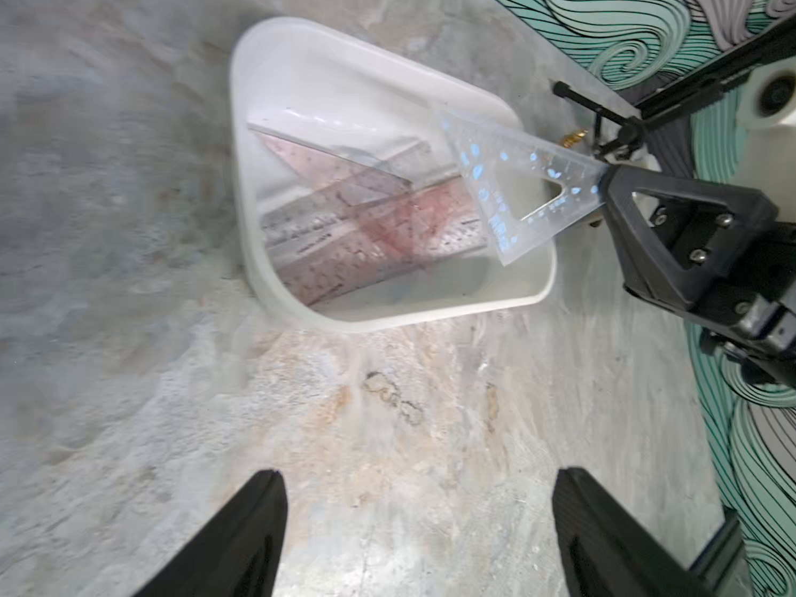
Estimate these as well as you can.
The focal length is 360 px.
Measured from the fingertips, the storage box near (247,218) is 12.6 centimetres away.
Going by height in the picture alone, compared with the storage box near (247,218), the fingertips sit lower.
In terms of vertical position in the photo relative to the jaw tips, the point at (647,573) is further down.
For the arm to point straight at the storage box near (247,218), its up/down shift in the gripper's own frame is 4.0 centimetres up.
